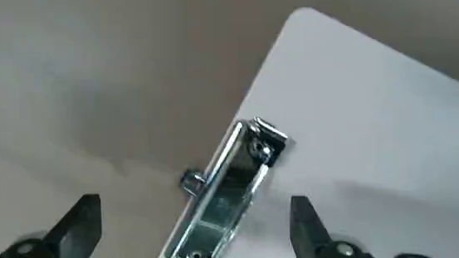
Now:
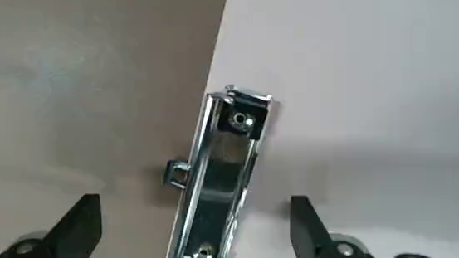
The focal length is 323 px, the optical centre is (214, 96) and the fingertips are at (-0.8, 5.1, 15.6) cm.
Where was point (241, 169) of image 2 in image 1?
[250, 190]
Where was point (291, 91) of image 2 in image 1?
[307, 135]
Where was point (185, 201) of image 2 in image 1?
[192, 208]
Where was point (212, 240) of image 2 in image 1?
[206, 248]
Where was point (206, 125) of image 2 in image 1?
[230, 145]
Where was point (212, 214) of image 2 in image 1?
[213, 224]
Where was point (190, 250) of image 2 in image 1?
[185, 253]
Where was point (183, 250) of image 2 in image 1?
[179, 251]
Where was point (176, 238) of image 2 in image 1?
[175, 240]
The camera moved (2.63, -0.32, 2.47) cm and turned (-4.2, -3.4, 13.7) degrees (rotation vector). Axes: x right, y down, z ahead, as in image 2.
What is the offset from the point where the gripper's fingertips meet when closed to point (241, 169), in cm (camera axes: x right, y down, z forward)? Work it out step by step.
Same point in image 1: (250, 190)
Lens distortion: small
With the camera's turn undone = (250, 190) rotated by (4.2, 3.4, -13.7) degrees = (287, 153)
Parallax in x = 287 − 241 = 46 px
Pixels from centre = 287 − 214 = 73 px
Depth = (focal length × move right − pixels from centre × move ahead) / parallax = (323 × 2.63 − 73 × 2.47) / 46 = (849.49 − 180.31) / 46 = 669.18 / 46 = 14.5 cm
Right of the camera = (x − centre x) × depth / focal length = (241 − 214) × 14.5 / 323 = 1.2 cm
Down from the camera = (y − centre y) × depth / focal length = (169 − 96) × 14.5 / 323 = 3.3 cm
From the fingertips = (right, down, depth) − fingertips = (1.2, 3.3, 14.5) − (-0.8, 5.1, 15.6) = (2.0, -1.8, -1.1) cm
Between the fingers? no
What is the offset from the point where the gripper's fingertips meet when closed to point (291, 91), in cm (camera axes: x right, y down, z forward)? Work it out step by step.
Same point in image 1: (307, 135)
Lens distortion: small
With the camera's turn undone = (307, 135) rotated by (4.2, 3.4, -13.7) degrees = (332, 86)
Parallax in x = 332 − 291 = 41 px
Pixels from centre = 332 − 214 = 118 px
Depth = (focal length × move right − pixels from centre × move ahead) / parallax = (323 × 2.63 − 118 × 2.47) / 41 = (849.49 − 291.46) / 41 = 558.03 / 41 = 13.6 cm
Right of the camera = (x − centre x) × depth / focal length = (291 − 214) × 13.6 / 323 = 3.2 cm
Down from the camera = (y − centre y) × depth / focal length = (91 − 96) × 13.6 / 323 = -0.2 cm
From the fingertips = (right, down, depth) − fingertips = (3.2, -0.2, 13.6) − (-0.8, 5.1, 15.6) = (4.0, -5.3, -2.0) cm
Between the fingers? no
